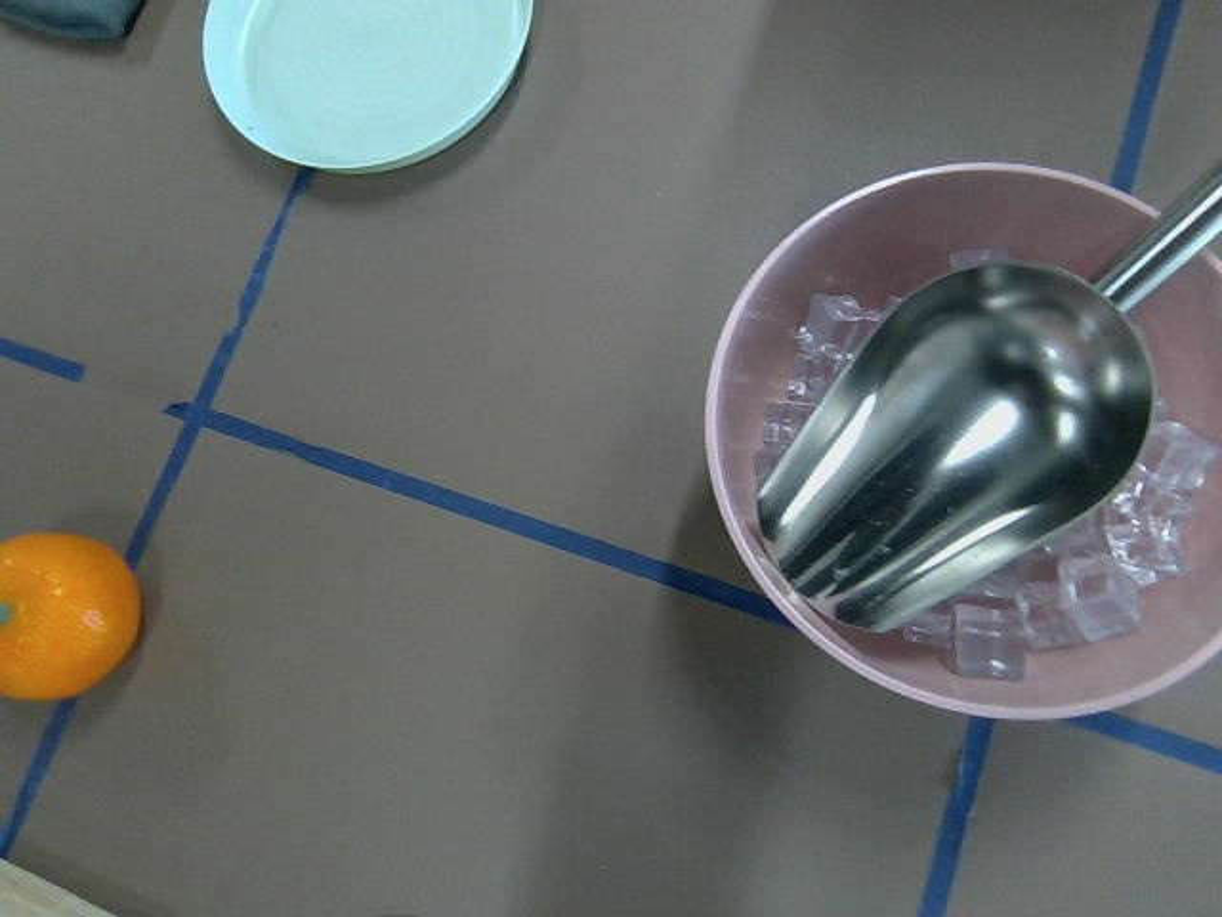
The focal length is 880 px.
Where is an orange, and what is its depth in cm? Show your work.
Pixel: (69, 593)
Endpoints: (70, 533), (70, 696)
Size in the image = 696 - 533 = 163 px
Actual size ≈ 7.4 cm
Distance from the camera = focal length * actual size / size in the image = 880 * 7.4 / 163 = 40.0 cm
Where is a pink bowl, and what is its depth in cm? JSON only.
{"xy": [884, 239], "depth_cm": 37.5}
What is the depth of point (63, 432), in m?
0.462
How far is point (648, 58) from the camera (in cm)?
47.0
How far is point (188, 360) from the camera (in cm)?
46.3
